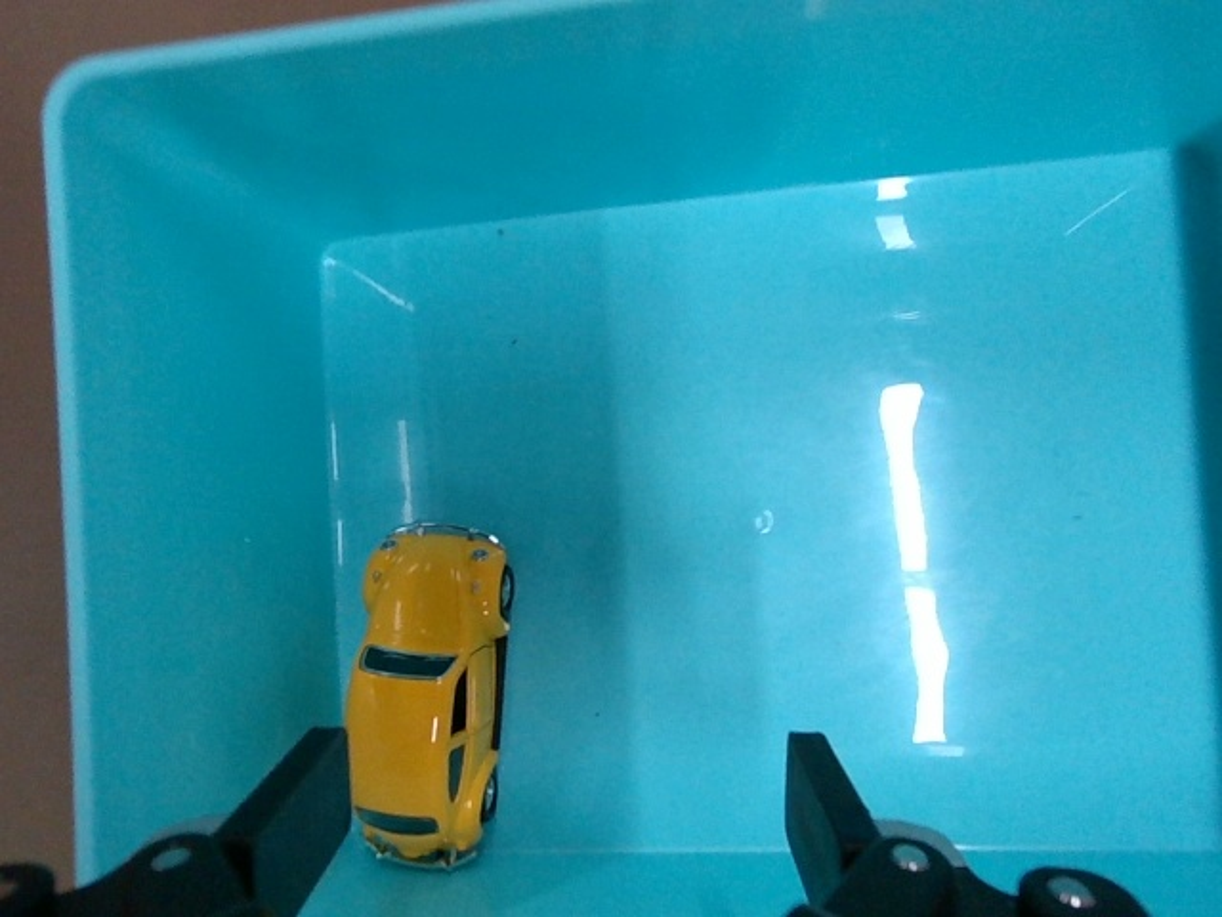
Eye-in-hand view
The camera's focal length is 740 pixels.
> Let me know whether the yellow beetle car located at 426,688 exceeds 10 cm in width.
No
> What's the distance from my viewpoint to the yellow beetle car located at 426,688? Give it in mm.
Approx. 224 mm
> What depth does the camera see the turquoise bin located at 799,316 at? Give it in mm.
Approx. 248 mm
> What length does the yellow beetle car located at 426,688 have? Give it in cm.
Approx. 10.7 cm
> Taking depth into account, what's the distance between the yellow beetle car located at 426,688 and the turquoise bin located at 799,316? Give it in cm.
Approx. 16.9 cm
